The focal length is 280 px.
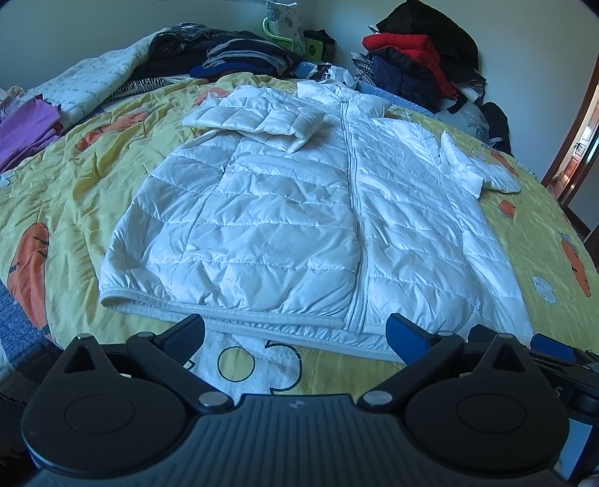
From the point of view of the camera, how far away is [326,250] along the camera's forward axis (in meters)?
0.257

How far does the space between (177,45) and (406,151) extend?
2.903 feet

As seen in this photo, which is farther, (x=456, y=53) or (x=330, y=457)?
(x=456, y=53)

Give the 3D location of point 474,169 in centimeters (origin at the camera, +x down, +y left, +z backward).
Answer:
(-15.9, -35.4, -46.1)

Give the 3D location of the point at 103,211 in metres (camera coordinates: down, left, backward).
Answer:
(-0.047, 0.238, -0.284)

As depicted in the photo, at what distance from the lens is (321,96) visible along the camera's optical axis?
0.605m

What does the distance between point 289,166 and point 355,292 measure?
0.688 ft

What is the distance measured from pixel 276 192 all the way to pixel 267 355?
18.7 cm

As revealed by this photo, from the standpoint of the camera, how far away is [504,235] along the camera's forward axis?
419 mm

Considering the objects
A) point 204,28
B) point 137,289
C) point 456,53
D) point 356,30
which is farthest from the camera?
point 356,30

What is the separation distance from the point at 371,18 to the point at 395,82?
1173 mm

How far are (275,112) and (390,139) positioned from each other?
27.0cm

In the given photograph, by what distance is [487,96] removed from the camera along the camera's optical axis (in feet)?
5.167

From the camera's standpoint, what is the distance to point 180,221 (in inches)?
10.99

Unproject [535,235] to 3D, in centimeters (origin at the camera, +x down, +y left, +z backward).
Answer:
(-3.2, -53.6, -45.8)

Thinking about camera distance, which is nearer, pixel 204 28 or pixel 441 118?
pixel 204 28

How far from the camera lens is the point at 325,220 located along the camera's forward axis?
0.949ft

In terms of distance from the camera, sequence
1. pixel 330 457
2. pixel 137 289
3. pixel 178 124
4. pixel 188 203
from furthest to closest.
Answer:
pixel 178 124
pixel 188 203
pixel 137 289
pixel 330 457

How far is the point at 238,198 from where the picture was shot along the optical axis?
1.016ft

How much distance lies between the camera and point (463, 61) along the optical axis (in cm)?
134.6

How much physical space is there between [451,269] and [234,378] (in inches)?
9.25

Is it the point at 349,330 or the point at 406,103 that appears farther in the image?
the point at 406,103

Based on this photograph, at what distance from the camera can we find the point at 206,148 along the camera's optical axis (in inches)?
14.73
